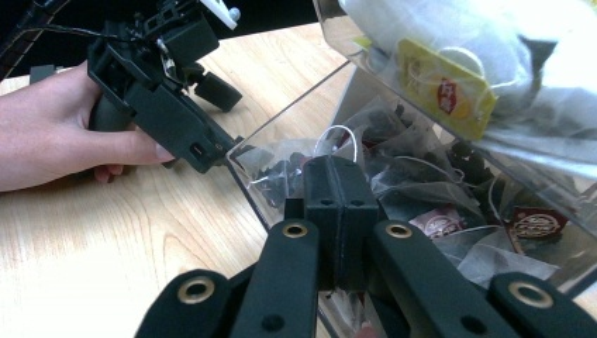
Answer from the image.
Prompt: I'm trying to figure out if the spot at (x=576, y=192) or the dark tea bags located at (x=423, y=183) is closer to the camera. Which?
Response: Looks like the spot at (x=576, y=192).

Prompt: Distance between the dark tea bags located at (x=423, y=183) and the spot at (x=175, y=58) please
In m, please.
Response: roughly 0.157 m

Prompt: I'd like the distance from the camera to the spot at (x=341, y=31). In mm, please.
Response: Looks like 121 mm.

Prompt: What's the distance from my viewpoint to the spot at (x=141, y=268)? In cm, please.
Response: Its depth is about 19.0 cm.

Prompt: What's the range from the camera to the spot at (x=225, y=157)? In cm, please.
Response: 19.4 cm or so.

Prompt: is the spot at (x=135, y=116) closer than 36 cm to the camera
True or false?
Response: true

